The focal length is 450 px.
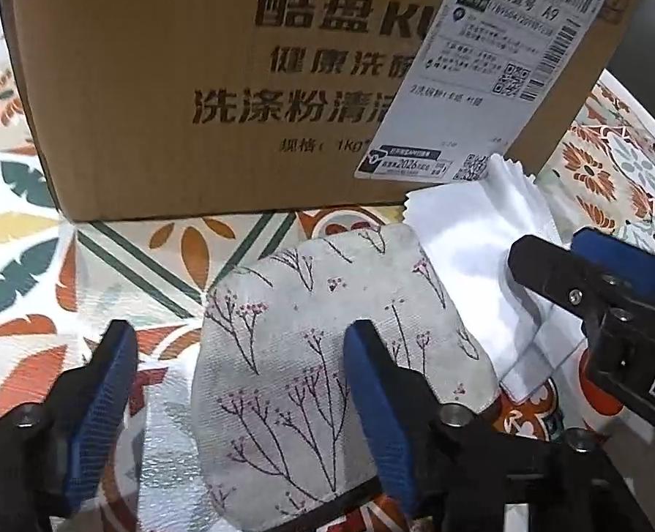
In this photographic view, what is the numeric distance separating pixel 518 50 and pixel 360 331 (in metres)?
0.113

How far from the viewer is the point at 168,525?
0.107 m

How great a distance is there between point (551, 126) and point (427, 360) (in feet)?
0.406

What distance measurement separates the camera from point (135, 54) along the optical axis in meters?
0.101

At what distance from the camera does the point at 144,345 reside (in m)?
0.135

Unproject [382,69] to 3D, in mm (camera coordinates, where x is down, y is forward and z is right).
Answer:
(-60, 131, 19)

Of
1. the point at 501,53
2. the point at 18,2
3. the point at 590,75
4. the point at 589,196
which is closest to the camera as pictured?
the point at 18,2

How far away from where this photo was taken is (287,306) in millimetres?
129

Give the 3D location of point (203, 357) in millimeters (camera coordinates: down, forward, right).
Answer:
(25, 115, -32)

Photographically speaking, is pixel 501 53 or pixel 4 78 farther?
pixel 4 78

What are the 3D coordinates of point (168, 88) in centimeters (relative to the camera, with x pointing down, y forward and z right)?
(-5.0, 11.4, -4.4)

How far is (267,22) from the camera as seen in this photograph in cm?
10.6

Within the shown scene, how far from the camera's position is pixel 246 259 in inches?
6.48

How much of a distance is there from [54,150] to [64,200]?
2.6 cm

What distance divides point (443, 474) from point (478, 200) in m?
0.135

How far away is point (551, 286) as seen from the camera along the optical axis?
5.35 inches

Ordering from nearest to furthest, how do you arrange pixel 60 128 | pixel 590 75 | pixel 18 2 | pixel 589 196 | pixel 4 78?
1. pixel 18 2
2. pixel 60 128
3. pixel 590 75
4. pixel 4 78
5. pixel 589 196

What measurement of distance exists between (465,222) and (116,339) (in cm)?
13.5

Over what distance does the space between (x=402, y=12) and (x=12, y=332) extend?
0.524ft

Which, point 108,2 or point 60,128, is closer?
point 108,2

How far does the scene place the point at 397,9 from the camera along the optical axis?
11.3 centimetres

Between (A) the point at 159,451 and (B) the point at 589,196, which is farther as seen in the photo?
(B) the point at 589,196

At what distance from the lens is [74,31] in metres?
0.088
